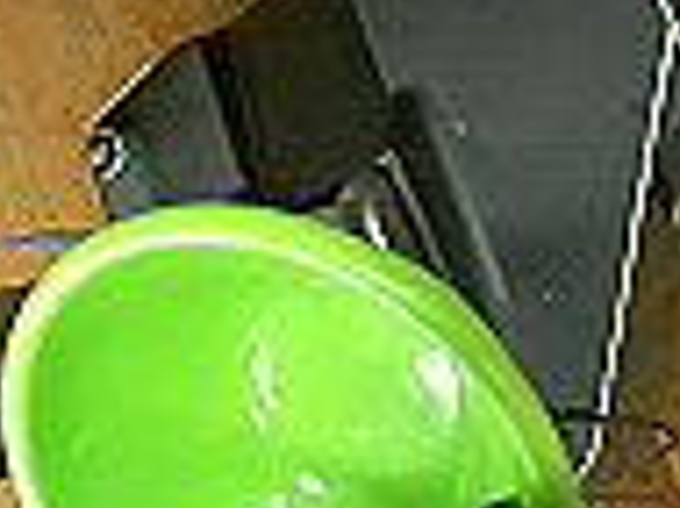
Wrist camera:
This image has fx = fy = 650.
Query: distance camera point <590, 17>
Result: 44.5 centimetres or so.
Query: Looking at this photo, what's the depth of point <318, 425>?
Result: About 16.8 centimetres.
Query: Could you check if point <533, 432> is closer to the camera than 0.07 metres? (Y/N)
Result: N.
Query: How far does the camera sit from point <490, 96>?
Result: The camera is 49.8 centimetres from point <490, 96>.
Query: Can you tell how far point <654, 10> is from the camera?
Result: Estimated at 41.4 centimetres.
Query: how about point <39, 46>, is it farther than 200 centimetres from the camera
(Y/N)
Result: N.
